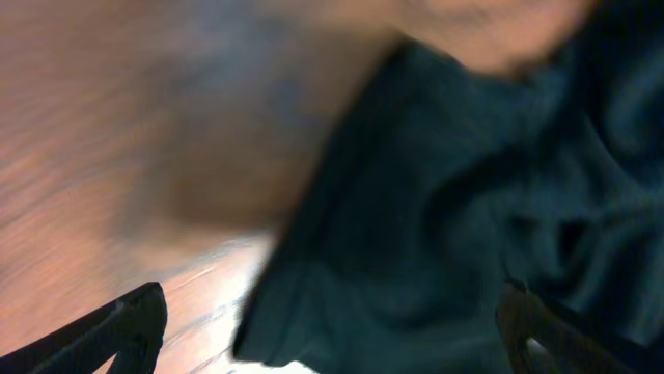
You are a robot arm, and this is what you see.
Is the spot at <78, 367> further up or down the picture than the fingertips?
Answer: The spot at <78, 367> is further down in the picture.
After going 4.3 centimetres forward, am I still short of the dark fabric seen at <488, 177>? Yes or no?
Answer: yes
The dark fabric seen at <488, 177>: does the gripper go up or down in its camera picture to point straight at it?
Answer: Go up.
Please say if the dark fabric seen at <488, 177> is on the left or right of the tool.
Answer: That's right.
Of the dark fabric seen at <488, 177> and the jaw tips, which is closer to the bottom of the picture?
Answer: The jaw tips are nearer the bottom of the picture than the dark fabric seen at <488, 177>.
